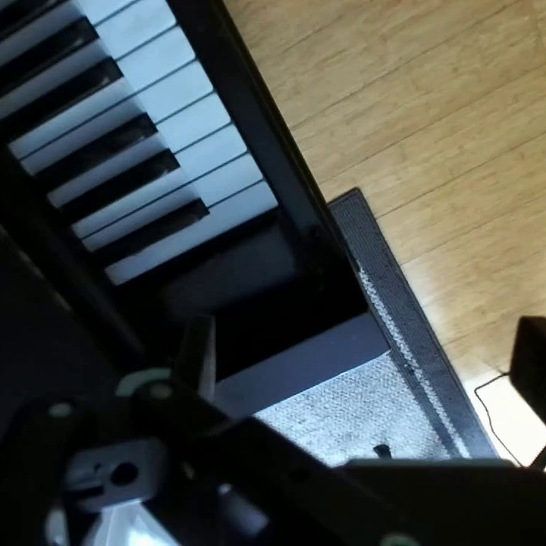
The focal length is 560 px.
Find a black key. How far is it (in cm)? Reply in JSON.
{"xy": [183, 217], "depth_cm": 41.2}
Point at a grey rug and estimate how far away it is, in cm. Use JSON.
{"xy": [395, 403], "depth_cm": 147.9}
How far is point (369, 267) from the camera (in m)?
1.327
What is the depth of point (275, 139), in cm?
40.2
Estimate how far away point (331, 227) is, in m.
0.454
